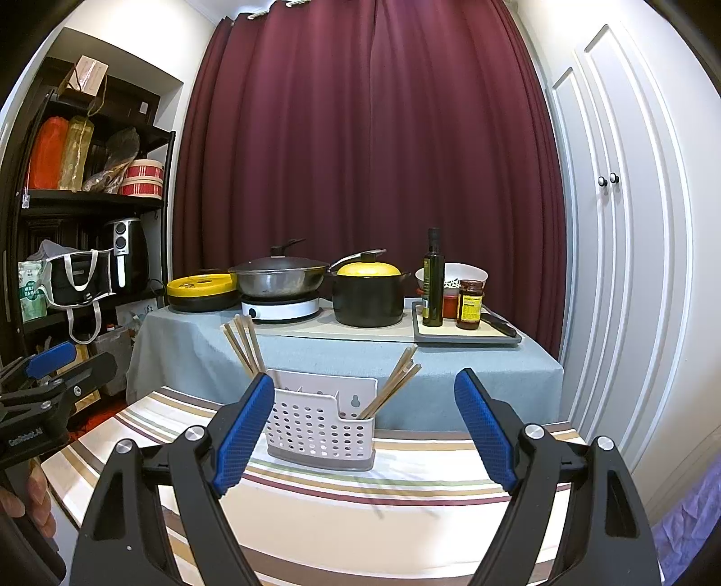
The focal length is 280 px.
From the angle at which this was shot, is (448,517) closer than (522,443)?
No

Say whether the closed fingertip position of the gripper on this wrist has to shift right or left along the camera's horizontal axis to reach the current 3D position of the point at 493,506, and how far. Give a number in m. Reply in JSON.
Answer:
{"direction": "right", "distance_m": 0.184}

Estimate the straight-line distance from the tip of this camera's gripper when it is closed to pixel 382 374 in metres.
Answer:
0.500

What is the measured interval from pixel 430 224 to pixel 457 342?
560 millimetres

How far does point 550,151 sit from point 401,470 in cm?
112.0

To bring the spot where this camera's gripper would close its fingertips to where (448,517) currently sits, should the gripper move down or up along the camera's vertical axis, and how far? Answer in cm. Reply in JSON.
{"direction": "down", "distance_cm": 25.4}

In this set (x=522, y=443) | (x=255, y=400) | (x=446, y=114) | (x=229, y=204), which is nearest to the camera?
(x=522, y=443)

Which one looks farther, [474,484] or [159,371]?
[159,371]

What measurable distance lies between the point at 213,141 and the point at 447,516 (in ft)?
5.187

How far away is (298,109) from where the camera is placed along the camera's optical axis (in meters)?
1.023

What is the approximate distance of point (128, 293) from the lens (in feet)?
2.642

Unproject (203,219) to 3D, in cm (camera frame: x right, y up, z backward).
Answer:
(-77.9, 41.2, -113.4)

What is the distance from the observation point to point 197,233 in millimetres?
1146

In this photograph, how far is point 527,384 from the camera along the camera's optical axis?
55.4cm

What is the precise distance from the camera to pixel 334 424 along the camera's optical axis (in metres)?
0.377

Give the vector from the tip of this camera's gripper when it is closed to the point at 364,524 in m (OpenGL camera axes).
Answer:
(-0.002, -0.255, -0.152)

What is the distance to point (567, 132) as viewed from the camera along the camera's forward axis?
0.748 m

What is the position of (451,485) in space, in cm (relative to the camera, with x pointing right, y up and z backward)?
(13.4, -27.9, -34.6)

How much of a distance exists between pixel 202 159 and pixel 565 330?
183.3 cm

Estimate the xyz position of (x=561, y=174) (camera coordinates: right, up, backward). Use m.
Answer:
(0.795, 0.525, -0.819)

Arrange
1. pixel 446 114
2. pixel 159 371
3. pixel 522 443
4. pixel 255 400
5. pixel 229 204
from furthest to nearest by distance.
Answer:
pixel 229 204 > pixel 446 114 > pixel 159 371 > pixel 255 400 > pixel 522 443

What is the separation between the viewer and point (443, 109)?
0.929 m

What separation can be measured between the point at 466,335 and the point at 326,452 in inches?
17.67

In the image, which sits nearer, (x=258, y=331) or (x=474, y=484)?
(x=474, y=484)

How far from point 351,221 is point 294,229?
25.4 centimetres

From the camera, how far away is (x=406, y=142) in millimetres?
968

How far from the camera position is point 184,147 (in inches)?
39.55
